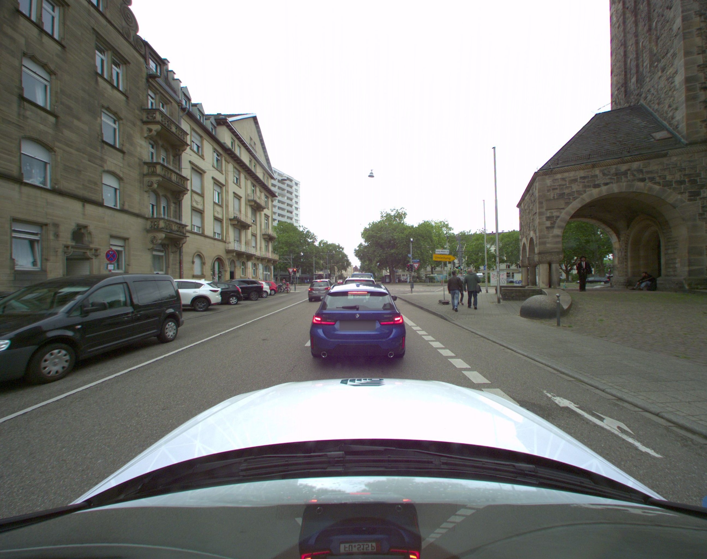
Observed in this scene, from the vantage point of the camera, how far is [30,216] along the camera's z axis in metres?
11.5

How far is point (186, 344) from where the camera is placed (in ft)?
21.8

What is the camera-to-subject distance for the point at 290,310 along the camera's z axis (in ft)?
44.7

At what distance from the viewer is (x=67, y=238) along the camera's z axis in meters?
13.0

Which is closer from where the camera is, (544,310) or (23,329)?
(23,329)

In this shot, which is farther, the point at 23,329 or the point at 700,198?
the point at 700,198

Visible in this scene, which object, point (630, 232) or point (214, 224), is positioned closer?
point (630, 232)

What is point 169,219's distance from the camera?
18.7 metres

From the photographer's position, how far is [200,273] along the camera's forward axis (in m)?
24.2

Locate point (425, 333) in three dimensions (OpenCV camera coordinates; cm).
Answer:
(189, 154, 742)

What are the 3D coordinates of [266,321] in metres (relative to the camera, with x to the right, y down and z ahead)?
(-3.55, 1.65, 10.26)

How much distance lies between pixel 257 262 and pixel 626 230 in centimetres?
3739

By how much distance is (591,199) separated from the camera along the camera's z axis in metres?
13.0

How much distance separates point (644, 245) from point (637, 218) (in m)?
1.70

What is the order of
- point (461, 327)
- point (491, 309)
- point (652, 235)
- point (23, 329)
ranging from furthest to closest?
point (652, 235) > point (491, 309) > point (461, 327) > point (23, 329)

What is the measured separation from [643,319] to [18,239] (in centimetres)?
2332

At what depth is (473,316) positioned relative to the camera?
9926 millimetres

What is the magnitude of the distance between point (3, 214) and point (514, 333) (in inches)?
755

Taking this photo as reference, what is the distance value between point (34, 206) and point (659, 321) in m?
23.2

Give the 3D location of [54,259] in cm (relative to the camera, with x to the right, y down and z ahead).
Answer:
(-1429, -84, 1244)

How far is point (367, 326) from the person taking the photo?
4515 millimetres

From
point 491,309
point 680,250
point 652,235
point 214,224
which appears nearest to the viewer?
point 491,309

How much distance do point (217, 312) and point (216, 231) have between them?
16141mm
